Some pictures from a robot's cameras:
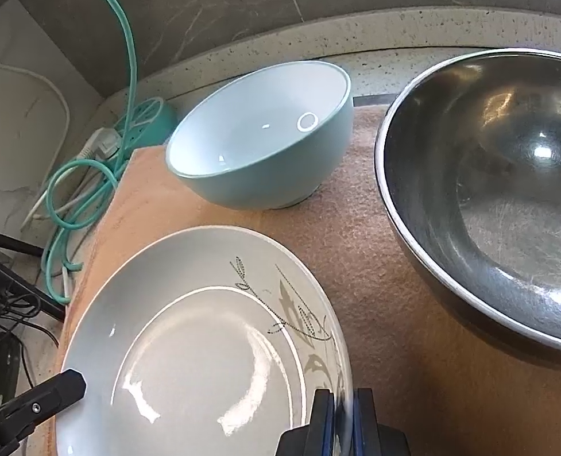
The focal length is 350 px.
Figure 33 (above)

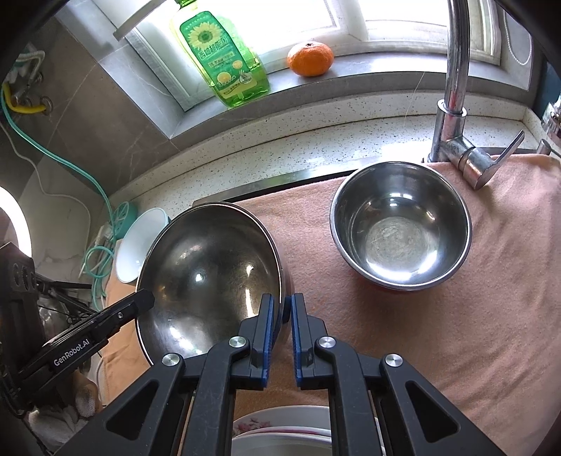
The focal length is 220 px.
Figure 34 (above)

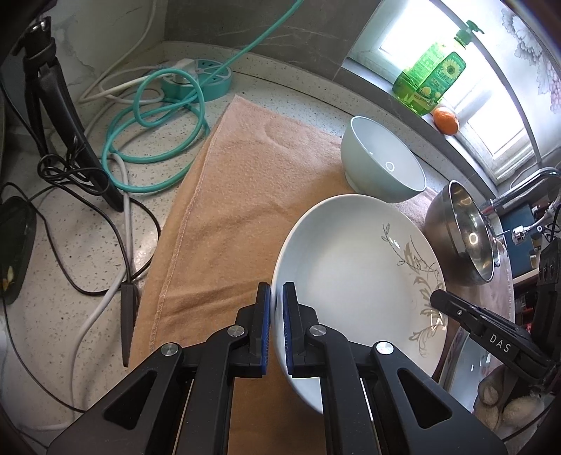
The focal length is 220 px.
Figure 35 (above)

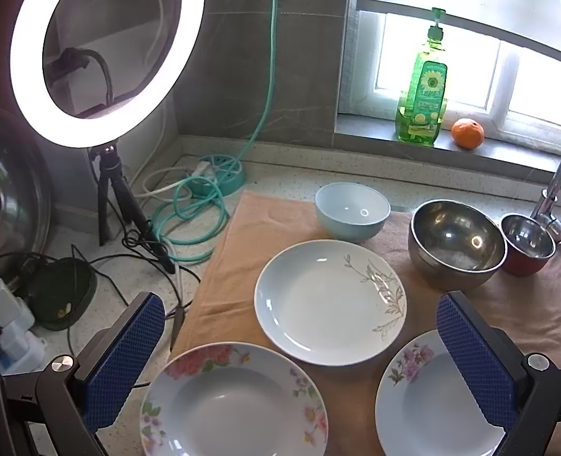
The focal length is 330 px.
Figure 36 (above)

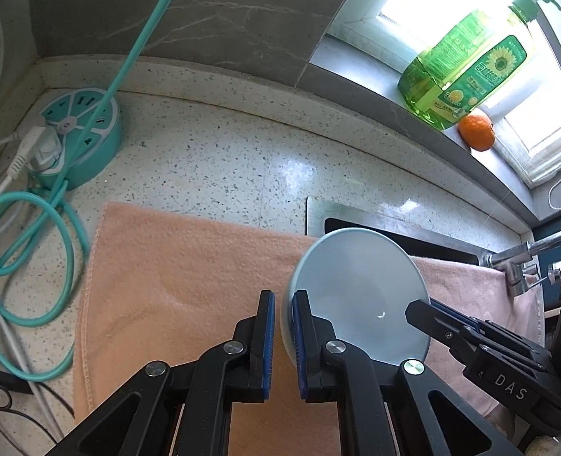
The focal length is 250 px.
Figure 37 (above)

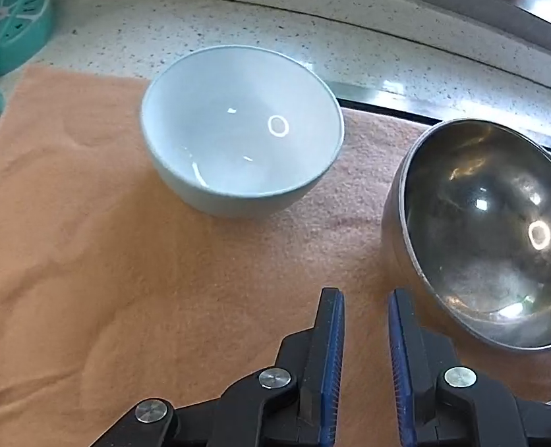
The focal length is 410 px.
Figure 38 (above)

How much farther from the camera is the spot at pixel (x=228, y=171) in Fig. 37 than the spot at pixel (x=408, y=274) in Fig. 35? 6.3 centimeters.
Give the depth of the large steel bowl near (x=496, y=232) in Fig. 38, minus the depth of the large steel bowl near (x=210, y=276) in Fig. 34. 5.6 centimeters.
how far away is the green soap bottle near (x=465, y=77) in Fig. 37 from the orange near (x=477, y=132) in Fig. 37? 13.8 centimeters.
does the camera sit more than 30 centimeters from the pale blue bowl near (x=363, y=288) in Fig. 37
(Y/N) N.
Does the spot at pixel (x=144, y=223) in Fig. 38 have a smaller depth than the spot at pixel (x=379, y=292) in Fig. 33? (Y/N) N.
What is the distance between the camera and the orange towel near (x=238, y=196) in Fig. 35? 18.0 centimeters.
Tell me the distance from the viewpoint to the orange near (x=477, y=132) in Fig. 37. 28.7 centimeters.
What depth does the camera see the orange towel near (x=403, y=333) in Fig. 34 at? 15.2 centimeters.
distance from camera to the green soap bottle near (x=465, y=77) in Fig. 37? 19.1 centimeters.
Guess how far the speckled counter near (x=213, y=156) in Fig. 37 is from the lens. 24.6 centimeters.
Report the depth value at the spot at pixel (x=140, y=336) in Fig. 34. 14.2 centimeters.
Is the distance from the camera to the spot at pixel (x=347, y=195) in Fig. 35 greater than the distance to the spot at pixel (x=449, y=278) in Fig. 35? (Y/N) N.
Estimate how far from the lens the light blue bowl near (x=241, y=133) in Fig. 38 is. 24.2 centimeters.
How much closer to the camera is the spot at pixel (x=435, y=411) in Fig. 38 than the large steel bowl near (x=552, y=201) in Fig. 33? 5.4 centimeters.
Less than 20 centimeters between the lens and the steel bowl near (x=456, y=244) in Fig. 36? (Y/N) N.
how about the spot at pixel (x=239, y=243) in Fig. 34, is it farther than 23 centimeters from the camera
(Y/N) N.
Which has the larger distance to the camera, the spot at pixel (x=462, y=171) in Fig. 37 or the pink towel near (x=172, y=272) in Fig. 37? The spot at pixel (x=462, y=171) in Fig. 37.
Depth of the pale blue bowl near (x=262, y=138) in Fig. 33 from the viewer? 22.4 centimeters.
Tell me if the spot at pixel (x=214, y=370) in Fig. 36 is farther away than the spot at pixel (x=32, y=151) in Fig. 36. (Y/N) N.
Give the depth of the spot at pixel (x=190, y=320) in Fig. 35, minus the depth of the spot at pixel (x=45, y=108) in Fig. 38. -12.0 centimeters.
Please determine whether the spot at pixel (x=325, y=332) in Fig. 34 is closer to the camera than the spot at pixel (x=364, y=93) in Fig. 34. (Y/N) Y.
